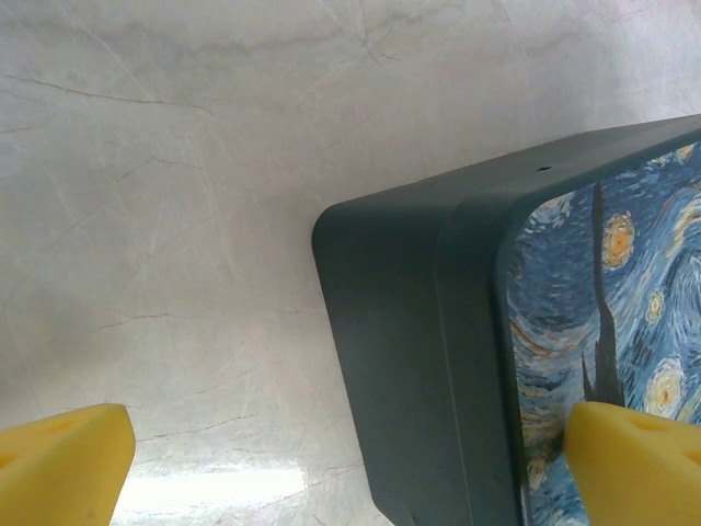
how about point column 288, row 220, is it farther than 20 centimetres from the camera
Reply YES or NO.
NO
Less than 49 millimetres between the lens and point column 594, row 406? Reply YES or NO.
NO
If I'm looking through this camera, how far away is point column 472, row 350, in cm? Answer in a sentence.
From the lens, point column 472, row 350 is about 8.4 centimetres away.
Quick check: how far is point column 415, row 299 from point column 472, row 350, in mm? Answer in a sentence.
Going straight from point column 415, row 299 to point column 472, row 350 covers 18 millimetres.
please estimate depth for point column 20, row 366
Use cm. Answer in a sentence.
In camera coordinates, point column 20, row 366 has a depth of 10.2 centimetres.
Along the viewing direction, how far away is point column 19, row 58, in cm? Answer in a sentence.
From the lens, point column 19, row 58 is about 9.5 centimetres away.
